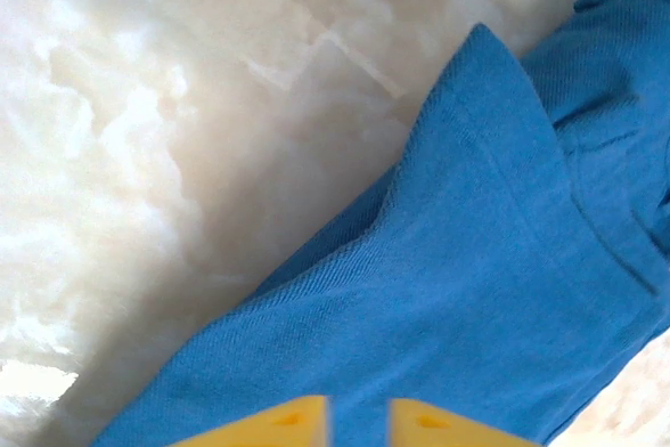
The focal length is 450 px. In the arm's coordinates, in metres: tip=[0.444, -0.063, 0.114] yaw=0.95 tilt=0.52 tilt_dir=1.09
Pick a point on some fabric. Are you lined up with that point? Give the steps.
Fabric: pixel (490, 285)
Spot straight below the gripper: (264, 297)
Gap right in the picture ≈ 0.108 m
Gap up in the picture ≈ -0.024 m, ignoring height (the point only appears above the landing spot because of the viewpoint)
Picture right, in the arm's axes = (cos(yaw), sin(yaw)) = (cos(0.95), sin(0.95)) = (0.582, 0.813)
Picture up, in the arm's axes = (-sin(yaw), cos(yaw)) = (-0.813, 0.582)
Move = gap right · picture right + gap up · picture up = 0.108 · (0.582, 0.813) + (-0.024) · (-0.813, 0.582) = (0.082, 0.074) m
New position = tip + move = (0.444, -0.063) + (0.082, 0.074) = (0.526, 0.011) m
Length of the move = √(0.082² + 0.074²) = 0.110 m
Lined up (within 0.02 m)? 0.110 ≥ 0.02, so no
